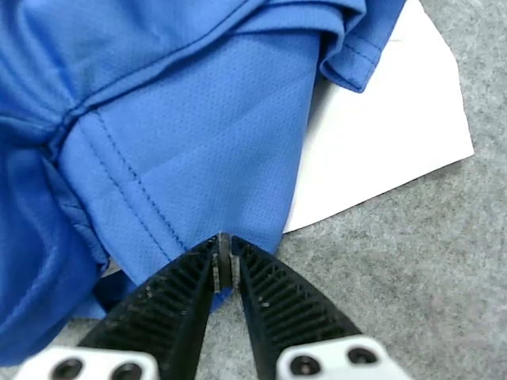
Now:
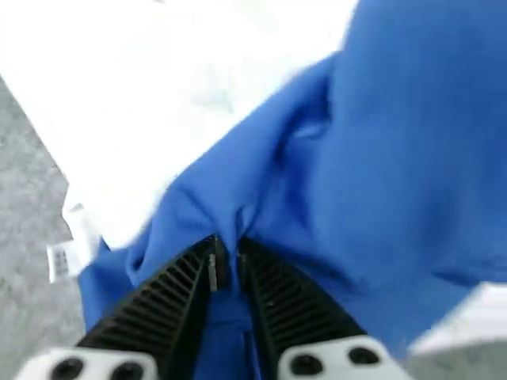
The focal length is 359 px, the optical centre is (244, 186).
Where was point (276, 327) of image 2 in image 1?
on the gripper
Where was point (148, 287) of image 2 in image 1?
on the gripper
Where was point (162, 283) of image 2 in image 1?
on the gripper
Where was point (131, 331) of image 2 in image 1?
on the gripper
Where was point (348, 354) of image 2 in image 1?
on the gripper
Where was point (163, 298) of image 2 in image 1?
on the gripper
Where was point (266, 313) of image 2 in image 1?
on the gripper
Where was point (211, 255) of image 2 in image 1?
on the gripper
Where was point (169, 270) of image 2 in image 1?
on the gripper
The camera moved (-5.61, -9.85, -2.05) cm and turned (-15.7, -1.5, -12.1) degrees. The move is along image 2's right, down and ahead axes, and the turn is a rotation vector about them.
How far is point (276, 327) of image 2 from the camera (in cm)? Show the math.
Match in image 1: it moves with the camera, so can't triangulate
Depth ≈ 8.3 cm
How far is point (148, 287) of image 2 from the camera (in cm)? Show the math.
Match in image 1: it moves with the camera, so can't triangulate
Depth ≈ 9.8 cm
